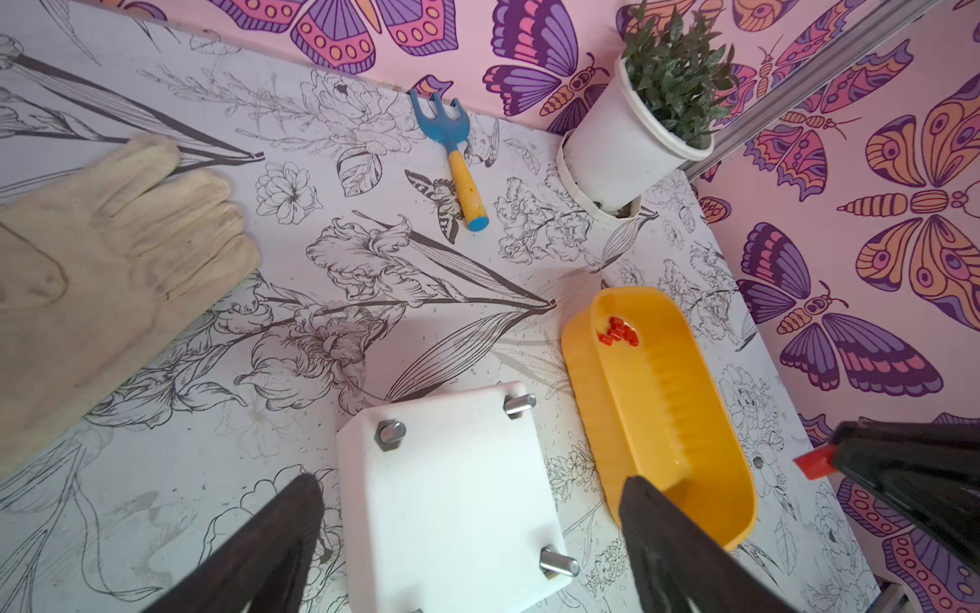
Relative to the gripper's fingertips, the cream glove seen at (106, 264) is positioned 0.251 meters to the left, 0.003 meters up and 0.158 meters forward.
